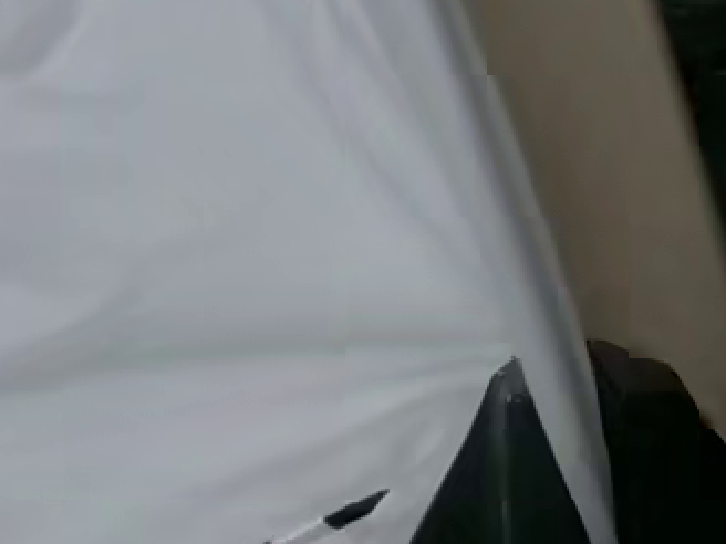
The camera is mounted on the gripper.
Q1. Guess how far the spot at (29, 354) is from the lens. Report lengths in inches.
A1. Estimated at 8.6 in.

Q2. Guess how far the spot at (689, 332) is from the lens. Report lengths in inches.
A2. Estimated at 5.5 in.

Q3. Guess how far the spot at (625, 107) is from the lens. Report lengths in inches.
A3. Estimated at 6.2 in.

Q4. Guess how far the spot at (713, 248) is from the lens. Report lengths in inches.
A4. Estimated at 5.7 in.

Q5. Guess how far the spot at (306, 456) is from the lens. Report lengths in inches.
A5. Estimated at 5.4 in.

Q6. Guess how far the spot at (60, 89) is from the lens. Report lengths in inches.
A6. Estimated at 9.6 in.

